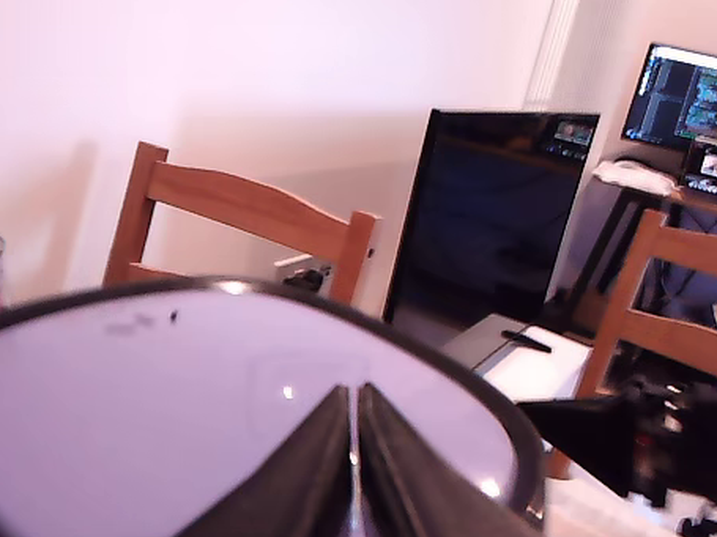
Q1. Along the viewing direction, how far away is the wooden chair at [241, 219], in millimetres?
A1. 785 millimetres.

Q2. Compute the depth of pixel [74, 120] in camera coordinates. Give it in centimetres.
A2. Estimated at 80.6 centimetres.

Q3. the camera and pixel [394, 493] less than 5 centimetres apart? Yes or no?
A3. No.

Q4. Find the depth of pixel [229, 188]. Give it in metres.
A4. About 0.786 metres from the camera.

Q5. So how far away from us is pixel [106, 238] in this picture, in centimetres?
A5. I'd estimate 89.4 centimetres.

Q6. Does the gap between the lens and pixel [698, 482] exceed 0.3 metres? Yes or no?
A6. Yes.

